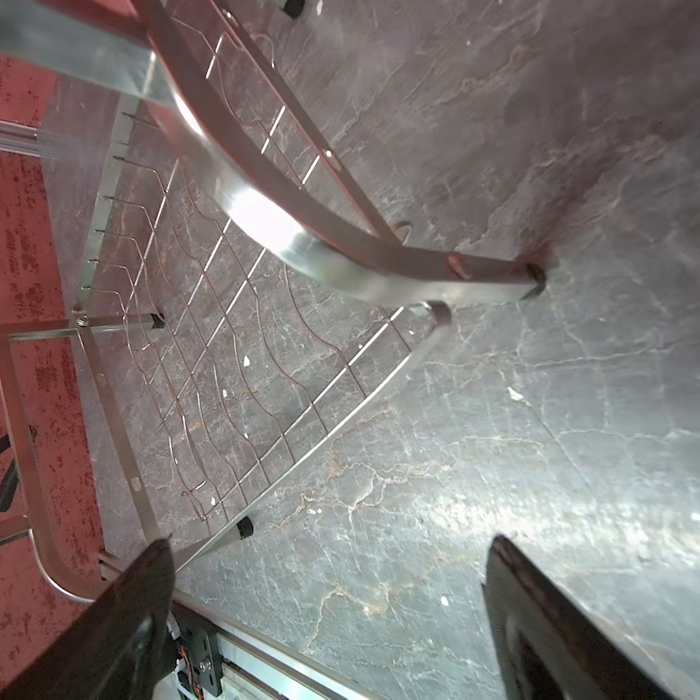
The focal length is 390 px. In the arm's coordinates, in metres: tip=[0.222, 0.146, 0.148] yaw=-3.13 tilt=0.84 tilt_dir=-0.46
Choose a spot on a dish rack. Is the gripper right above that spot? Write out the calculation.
Dish rack: at (259, 310)
Going straight down, the gripper lands at: (523, 431)
Gap right in the picture ≈ -0.204 m
Gap up in the picture ≈ 0.048 m
Picture right, in the arm's axes = (cos(yaw), sin(yaw)) = (cos(-3.13), sin(-3.13)) = (-1.000, -0.012)
Picture up, in the arm's axes = (-sin(yaw), cos(yaw)) = (0.012, -1.000)
Move = gap right · picture right + gap up · picture up = -0.204 · (-1.000, -0.012) + 0.048 · (0.012, -1.000) = (0.205, -0.046) m
New position = tip + move = (0.222, 0.146) + (0.205, -0.046) = (0.427, 0.100) m
Length of the move = √(0.205² + (-0.046)²) = 0.210 m
Lined up (within 0.02 m)? 0.210 ≥ 0.02, so no
